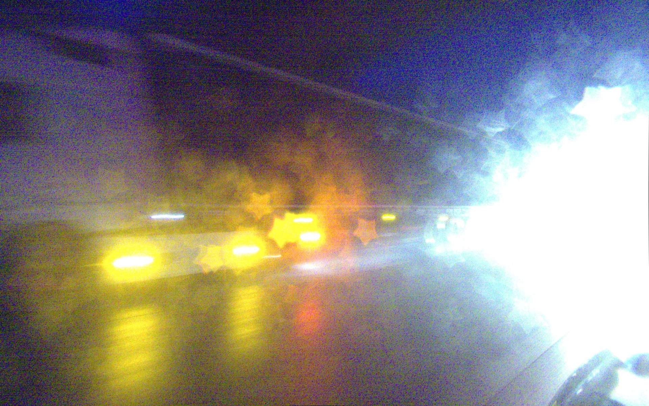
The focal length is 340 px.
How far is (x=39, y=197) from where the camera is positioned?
174 inches

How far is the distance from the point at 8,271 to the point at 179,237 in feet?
6.85

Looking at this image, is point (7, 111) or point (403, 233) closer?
point (7, 111)

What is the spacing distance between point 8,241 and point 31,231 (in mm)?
242

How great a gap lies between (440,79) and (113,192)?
518 cm

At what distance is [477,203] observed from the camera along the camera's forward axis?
484 inches

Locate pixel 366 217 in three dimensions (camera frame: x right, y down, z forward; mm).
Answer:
(1141, 429, 8254)

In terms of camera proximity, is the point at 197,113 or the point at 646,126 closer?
the point at 197,113

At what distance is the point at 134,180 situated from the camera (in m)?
5.12

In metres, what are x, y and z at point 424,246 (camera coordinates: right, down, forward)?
(3.36, 1.45, 10.79)

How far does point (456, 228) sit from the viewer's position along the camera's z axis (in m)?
11.5

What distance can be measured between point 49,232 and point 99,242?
571mm

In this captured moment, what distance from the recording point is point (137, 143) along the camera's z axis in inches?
203

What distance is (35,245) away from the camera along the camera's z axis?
4.37m

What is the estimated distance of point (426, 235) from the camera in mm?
9680

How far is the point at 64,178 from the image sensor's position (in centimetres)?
455

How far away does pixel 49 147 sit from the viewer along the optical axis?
14.7ft

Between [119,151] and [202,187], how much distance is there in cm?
132

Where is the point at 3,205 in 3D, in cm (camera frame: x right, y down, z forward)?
(-397, 8, 421)

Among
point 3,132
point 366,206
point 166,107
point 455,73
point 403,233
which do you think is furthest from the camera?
point 403,233

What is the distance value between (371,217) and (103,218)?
560 cm

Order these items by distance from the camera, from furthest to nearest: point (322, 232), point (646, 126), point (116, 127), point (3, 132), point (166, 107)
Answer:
point (646, 126) → point (322, 232) → point (166, 107) → point (116, 127) → point (3, 132)

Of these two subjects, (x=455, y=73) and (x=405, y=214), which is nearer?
(x=455, y=73)
